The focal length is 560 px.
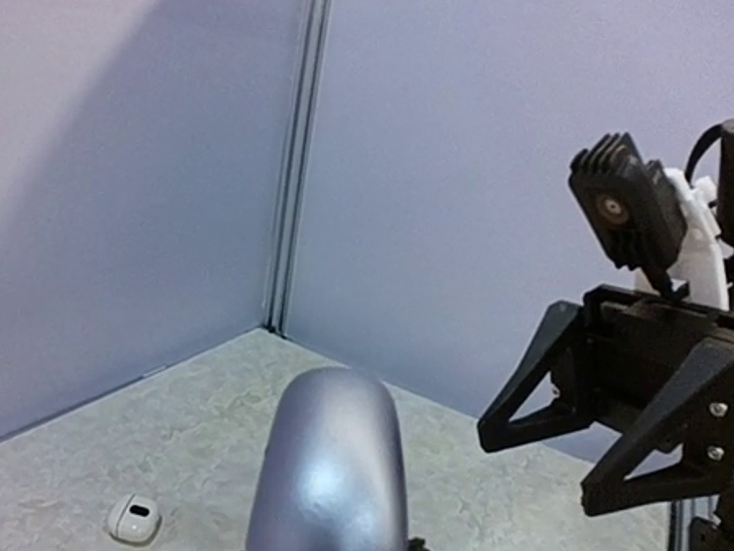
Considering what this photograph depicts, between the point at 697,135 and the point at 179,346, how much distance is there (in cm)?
78.3

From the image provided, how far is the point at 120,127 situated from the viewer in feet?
1.938

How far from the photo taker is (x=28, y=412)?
57.1 centimetres

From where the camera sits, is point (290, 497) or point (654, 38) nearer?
point (290, 497)

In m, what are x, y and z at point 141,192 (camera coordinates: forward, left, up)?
(0.651, 0.279, 0.105)

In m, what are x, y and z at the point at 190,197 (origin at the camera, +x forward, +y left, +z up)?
(0.734, 0.241, 0.108)

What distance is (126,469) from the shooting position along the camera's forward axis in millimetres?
539

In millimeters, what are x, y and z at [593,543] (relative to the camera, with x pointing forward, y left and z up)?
(553, -264, -302)

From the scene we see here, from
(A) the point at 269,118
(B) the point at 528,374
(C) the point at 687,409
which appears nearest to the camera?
(C) the point at 687,409

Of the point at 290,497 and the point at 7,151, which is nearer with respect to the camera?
the point at 290,497

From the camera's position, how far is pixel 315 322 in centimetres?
97.0

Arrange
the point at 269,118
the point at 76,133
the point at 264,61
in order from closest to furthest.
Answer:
the point at 76,133
the point at 264,61
the point at 269,118

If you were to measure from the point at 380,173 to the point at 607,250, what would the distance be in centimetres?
65.1

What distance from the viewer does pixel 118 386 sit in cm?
70.2

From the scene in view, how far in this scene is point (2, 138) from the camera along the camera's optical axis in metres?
0.461

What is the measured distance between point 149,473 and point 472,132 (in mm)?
611

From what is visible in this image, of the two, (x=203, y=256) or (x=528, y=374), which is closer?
(x=528, y=374)

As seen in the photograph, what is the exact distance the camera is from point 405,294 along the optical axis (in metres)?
0.874

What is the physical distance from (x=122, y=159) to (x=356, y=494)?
62.4 centimetres

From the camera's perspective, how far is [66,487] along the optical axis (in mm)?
487

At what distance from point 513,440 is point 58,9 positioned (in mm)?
563

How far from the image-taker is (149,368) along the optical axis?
749 mm

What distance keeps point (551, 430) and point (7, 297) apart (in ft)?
1.788
